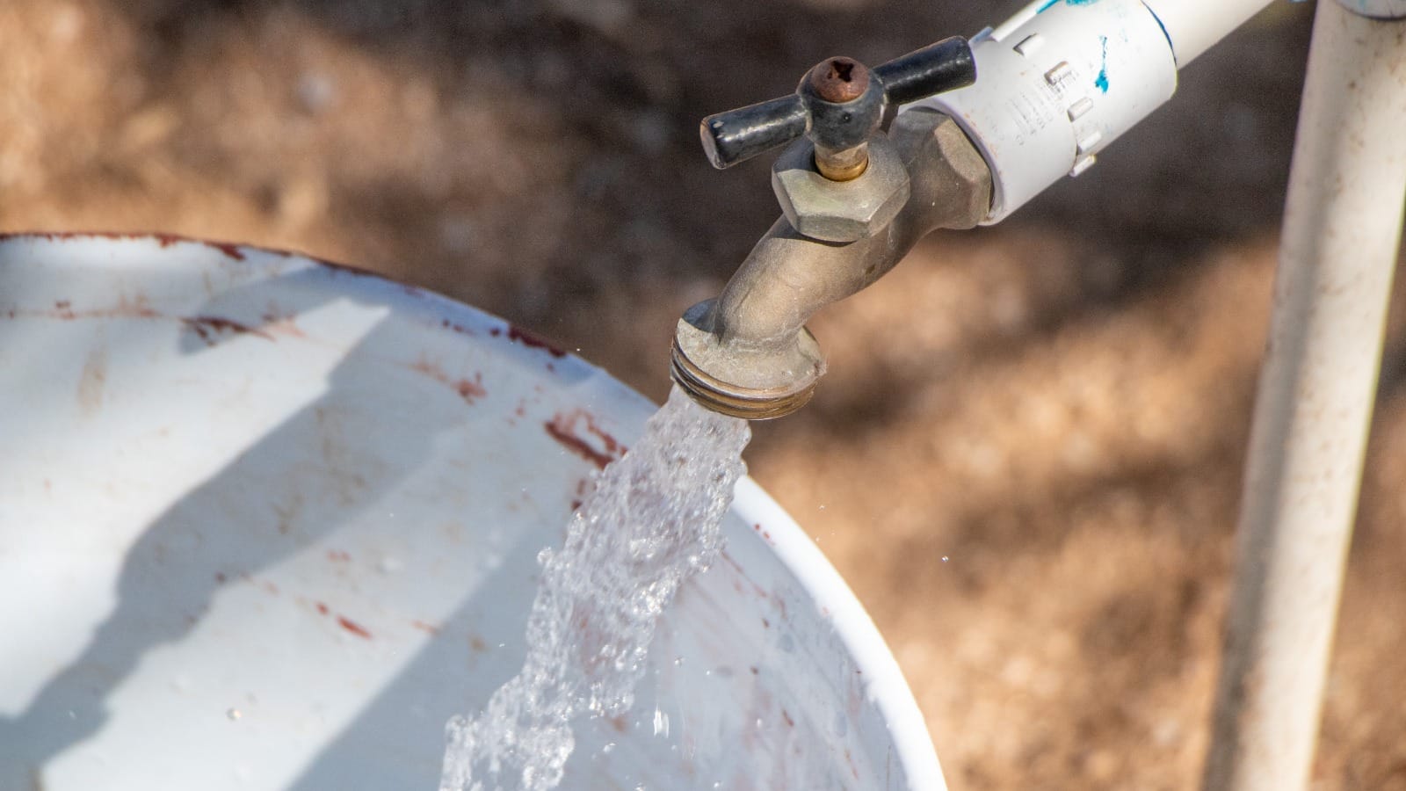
Prompt: Before I pick it up, is the faucet body at (x=822, y=273) wider than 0.6 in? (yes/no)
Response: yes

Prompt: Before I pick it up, is the faucet hex nut at (x=841, y=197) wider than 2 in? (yes/no)
Response: no

Prompt: Before I pick it up, is the brass faucet at (x=829, y=219) wider than 2.6 in? (yes/no)
Response: no

Prompt: Measure the straight-line distance from the faucet hex nut at (x=841, y=197) to the black t-shaped faucet handle at (x=837, y=105).
Response: ~1.0 in

Prompt: How long does the black t-shaped faucet handle at (x=837, y=105) measure from end to end?
Response: ~2.1 in

